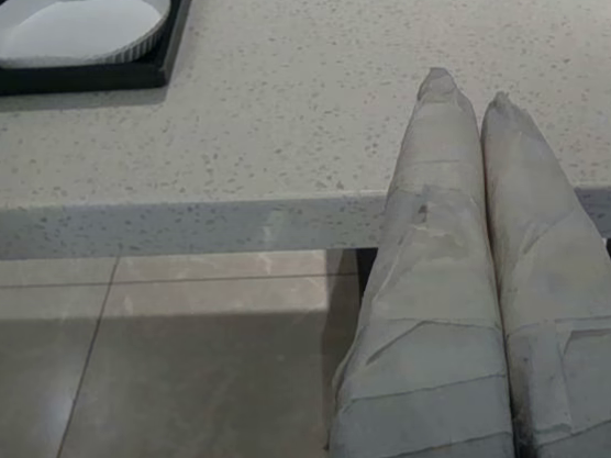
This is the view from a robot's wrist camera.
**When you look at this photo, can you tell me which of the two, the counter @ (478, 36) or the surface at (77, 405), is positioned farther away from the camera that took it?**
the surface at (77, 405)

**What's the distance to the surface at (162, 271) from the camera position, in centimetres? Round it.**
approximately 143 centimetres

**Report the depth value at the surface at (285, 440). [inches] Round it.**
approximately 47 inches

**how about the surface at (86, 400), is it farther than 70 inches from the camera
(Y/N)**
N

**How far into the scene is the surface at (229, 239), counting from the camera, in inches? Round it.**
approximately 14 inches

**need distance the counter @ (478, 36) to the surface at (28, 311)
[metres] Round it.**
approximately 1.21 metres

